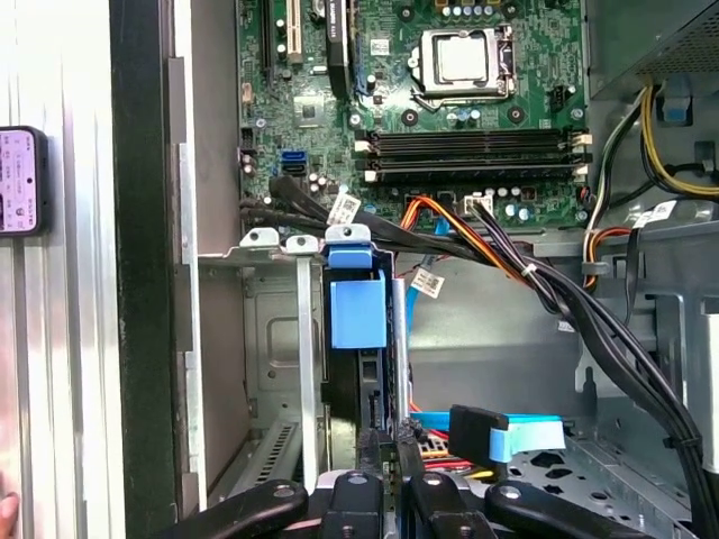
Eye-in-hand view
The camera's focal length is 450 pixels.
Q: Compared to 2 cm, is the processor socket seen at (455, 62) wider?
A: yep
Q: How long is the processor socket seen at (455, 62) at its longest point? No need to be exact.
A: 7 cm
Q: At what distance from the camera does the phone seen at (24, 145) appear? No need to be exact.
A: 32 cm
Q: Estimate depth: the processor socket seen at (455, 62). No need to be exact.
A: 31 cm
